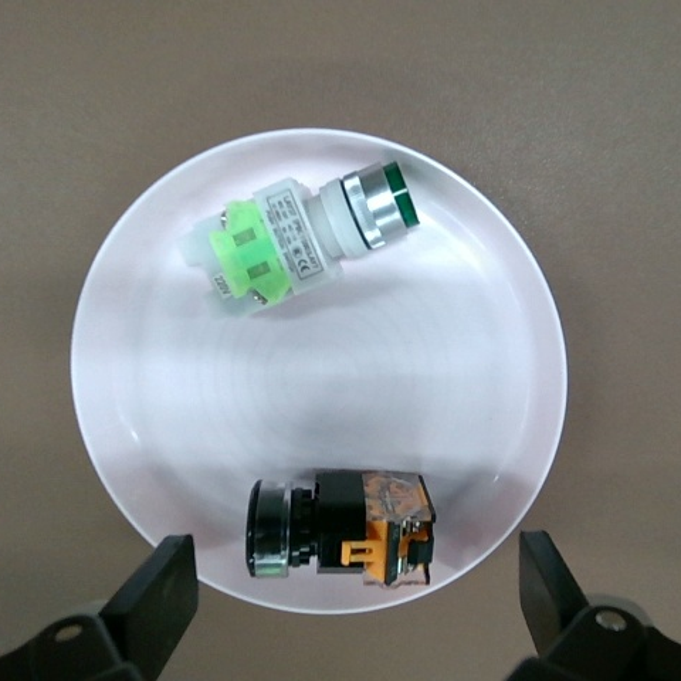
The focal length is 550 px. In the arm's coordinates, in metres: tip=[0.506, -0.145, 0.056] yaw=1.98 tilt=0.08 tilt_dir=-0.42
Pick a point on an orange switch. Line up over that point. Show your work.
Orange switch: at (341, 527)
Where the gripper would land: (372, 469)
Error right in the image ≈ -0.009 m
Error up in the image ≈ -0.011 m
Image right, in the arm's axes = (cos(yaw), sin(yaw)) = (cos(1.98), sin(1.98)) = (-0.398, 0.917)
Image up, in the arm's axes = (-sin(yaw), cos(yaw)) = (-0.917, -0.398)
Move = error right × image right + error up × image up = -0.009 × (-0.398, 0.917) + (-0.011) × (-0.917, -0.398) = (0.014, -0.004) m
Goal = tip + move = (0.506, -0.145) + (0.014, -0.004) = (0.520, -0.149) m
Length of the move = √(0.014² + (-0.004)²) = 0.015 m
Lined up before the move (within 0.02 m)? 0.015 < 0.02, so yes
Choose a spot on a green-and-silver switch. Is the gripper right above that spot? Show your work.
Green-and-silver switch: at (298, 240)
Where the gripper would land: (372, 469)
Error right in the image ≈ -0.021 m
Error up in the image ≈ 0.089 m
Image right, in the arm's axes = (cos(yaw), sin(yaw)) = (cos(1.98), sin(1.98)) = (-0.398, 0.917)
Image up, in the arm's axes = (-sin(yaw), cos(yaw)) = (-0.917, -0.398)
Move = error right × image right + error up × image up = -0.021 × (-0.398, 0.917) + 0.089 × (-0.917, -0.398) = (-0.073, -0.055) m
Goal = tip + move = (0.506, -0.145) + (-0.073, -0.055) = (0.433, -0.200) m
Length of the move = √((-0.073)² + (-0.055)²) = 0.091 m
Lined up (within 0.02 m)? 0.091 ≥ 0.02, so no
